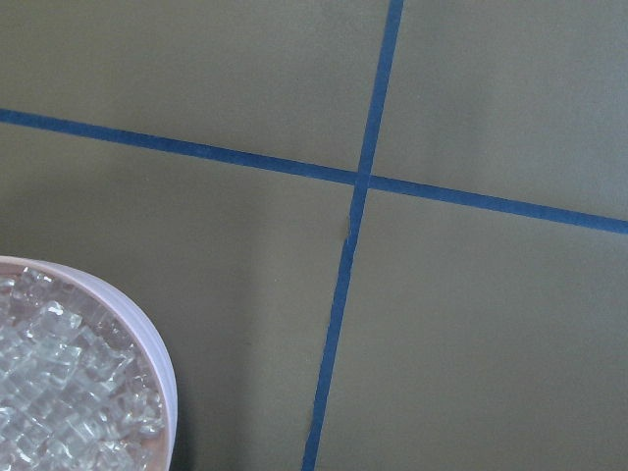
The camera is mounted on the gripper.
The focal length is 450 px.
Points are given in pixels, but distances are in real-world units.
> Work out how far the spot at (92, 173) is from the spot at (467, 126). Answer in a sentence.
The spot at (92, 173) and the spot at (467, 126) are 284 millimeters apart.
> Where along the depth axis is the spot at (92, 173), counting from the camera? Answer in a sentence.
The camera is separated from the spot at (92, 173) by 342 millimeters.
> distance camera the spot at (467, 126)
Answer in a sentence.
Looking through the camera, the spot at (467, 126) is about 339 millimeters away.
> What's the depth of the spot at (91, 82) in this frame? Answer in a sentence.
The camera is separated from the spot at (91, 82) by 338 millimeters.
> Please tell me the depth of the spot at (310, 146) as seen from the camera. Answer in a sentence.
The z-distance from the camera to the spot at (310, 146) is 341 millimeters.
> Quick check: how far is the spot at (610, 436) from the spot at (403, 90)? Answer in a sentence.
As the crow flies, the spot at (610, 436) to the spot at (403, 90) is 316 millimeters.
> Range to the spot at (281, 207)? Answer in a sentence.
The spot at (281, 207) lies at roughly 344 millimeters from the camera.
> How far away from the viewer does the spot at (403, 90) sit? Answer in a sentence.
Looking through the camera, the spot at (403, 90) is about 337 millimeters away.
